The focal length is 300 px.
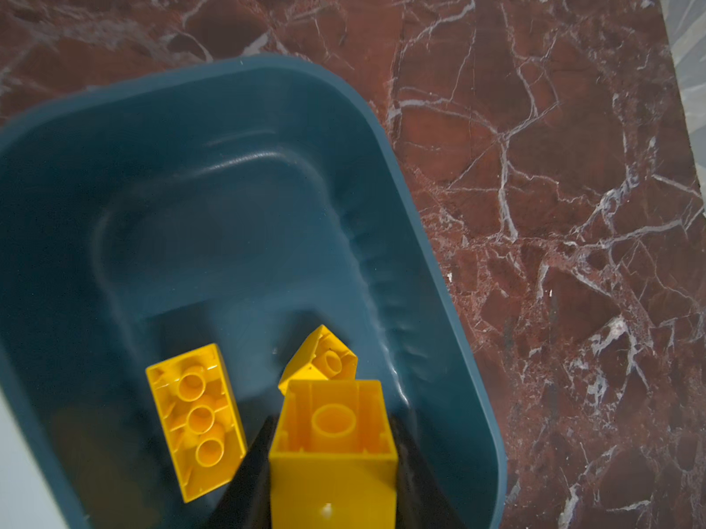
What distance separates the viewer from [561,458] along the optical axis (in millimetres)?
260

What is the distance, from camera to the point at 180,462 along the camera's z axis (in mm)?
137

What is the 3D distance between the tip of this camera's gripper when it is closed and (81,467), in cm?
8.8

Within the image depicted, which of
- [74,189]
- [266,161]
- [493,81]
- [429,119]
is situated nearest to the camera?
[74,189]

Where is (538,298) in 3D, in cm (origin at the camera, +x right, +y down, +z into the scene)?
(15.4, 2.7, 26.0)

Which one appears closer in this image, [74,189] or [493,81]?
[74,189]

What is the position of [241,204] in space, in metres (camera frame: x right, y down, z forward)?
(-0.068, -0.033, 0.174)

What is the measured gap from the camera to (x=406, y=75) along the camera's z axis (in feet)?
0.743

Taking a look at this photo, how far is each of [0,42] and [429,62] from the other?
262 mm

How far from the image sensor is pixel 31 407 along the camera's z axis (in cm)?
8.8

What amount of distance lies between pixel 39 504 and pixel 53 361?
0.309 ft

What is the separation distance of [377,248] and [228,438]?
12.3cm

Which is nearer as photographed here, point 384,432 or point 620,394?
point 384,432

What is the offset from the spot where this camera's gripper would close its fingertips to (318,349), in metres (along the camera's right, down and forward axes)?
(-0.013, -0.006, 0.073)

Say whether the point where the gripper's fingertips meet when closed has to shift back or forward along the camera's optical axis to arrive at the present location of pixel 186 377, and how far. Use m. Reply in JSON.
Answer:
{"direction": "forward", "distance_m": 0.047}

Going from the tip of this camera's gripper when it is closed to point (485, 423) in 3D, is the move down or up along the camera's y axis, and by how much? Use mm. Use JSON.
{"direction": "down", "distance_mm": 24}

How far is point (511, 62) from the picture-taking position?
0.264 meters

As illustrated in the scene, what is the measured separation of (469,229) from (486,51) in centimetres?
14.3

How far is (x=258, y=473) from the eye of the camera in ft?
0.222

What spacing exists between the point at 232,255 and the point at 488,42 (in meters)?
0.264

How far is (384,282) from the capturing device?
184mm

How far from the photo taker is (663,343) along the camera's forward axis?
314 mm

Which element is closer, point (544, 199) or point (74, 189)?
point (74, 189)

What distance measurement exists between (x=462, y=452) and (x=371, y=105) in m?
0.218

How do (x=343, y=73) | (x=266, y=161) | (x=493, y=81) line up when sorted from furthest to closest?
(x=493, y=81)
(x=343, y=73)
(x=266, y=161)

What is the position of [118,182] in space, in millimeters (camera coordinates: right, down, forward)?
(-115, -38, 137)

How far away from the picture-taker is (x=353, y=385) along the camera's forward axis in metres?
0.096
